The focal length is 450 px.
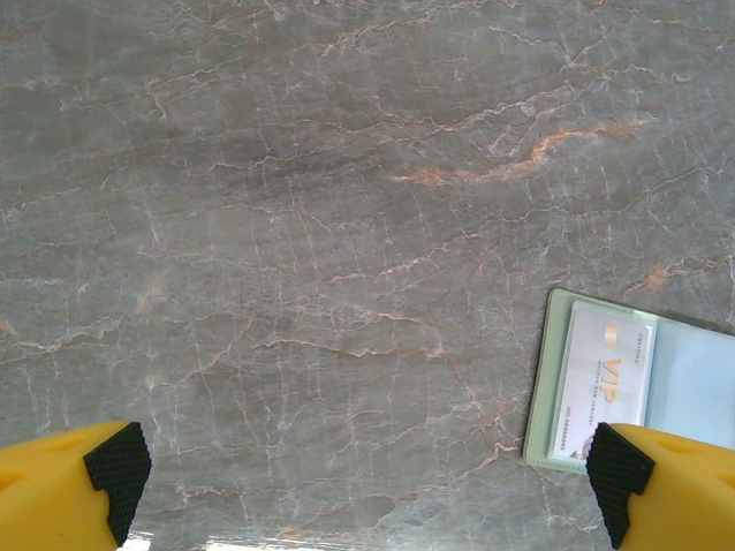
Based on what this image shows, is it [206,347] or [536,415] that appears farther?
[536,415]

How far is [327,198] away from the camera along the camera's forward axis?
253mm

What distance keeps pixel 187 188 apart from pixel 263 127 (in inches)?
2.10

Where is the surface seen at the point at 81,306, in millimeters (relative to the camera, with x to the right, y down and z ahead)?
(-143, 15, 222)

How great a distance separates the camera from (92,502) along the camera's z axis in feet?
0.251

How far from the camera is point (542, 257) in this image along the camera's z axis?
278 mm

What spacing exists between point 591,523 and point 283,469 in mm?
187

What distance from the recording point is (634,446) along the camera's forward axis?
0.263 feet

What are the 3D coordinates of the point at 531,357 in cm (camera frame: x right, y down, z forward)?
(9.8, 4.9, 27.1)

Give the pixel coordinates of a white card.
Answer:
(604, 391)

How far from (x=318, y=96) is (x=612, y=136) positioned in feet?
0.633

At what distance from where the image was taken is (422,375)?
256mm

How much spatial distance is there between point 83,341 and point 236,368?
0.076 meters

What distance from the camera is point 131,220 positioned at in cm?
23.1

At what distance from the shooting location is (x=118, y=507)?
0.084 meters

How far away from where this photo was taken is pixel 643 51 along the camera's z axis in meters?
0.309

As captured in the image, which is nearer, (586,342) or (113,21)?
(113,21)

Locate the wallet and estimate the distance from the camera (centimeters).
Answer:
(626, 397), 27.4 centimeters

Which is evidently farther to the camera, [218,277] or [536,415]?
[536,415]
